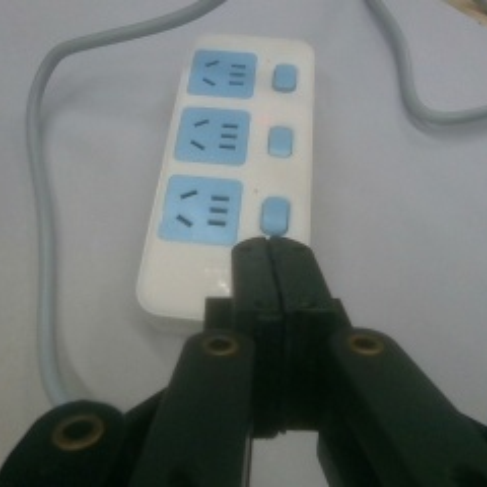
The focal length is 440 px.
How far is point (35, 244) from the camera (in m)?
0.22
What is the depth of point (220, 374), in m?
0.07
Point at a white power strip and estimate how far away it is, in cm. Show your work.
Pixel: (226, 165)
Opposite edges: (161, 165), (310, 195)
Size in the image = sqrt((310 - 161)**2 + (195 - 165)**2) = 152 px
Real size ~ 7.1 cm
Depth = focal length * real size / size in the image = 440 * 7.1 / 152 = 20.6 cm
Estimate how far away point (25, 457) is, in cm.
5.3
